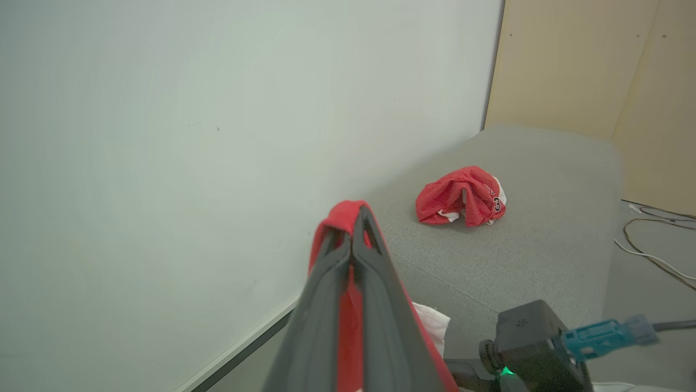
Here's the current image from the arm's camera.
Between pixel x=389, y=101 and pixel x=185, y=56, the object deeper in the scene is pixel x=389, y=101.
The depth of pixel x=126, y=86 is 36.9 centimeters.
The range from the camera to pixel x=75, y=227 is 37.2 centimeters.
